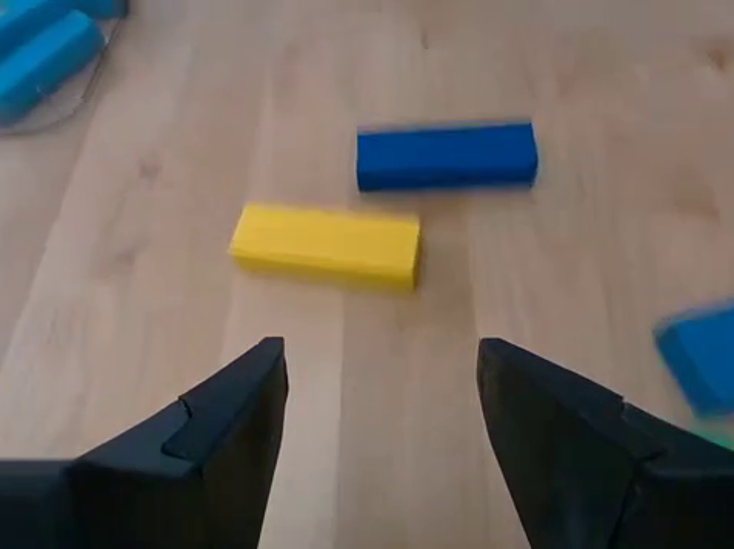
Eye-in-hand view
When pixel columns are numbered from the right, which object has the smaller column index, the blue rectangular block at (445, 157) or the short yellow rectangular block at (325, 245)?
A. the blue rectangular block
B. the short yellow rectangular block
A

Suppose a detector swapped the horizontal pixel positions of the short yellow rectangular block at (325, 245) and the blue rectangular block at (445, 157), with x growing rightward. Would the x-value it gives the blue rectangular block at (445, 157) be too small or too large?
A. too large
B. too small
B

Sorting the short yellow rectangular block at (325, 245) and the blue rectangular block at (445, 157) by pixel row counted from the top, smallest first, which ends up first in the list: the blue rectangular block at (445, 157) or the short yellow rectangular block at (325, 245)?
A. the short yellow rectangular block
B. the blue rectangular block
B

Scanning the photo bottom row first and moving up, which gets encountered later, the blue rectangular block at (445, 157) or the short yellow rectangular block at (325, 245)?
A. the short yellow rectangular block
B. the blue rectangular block
B

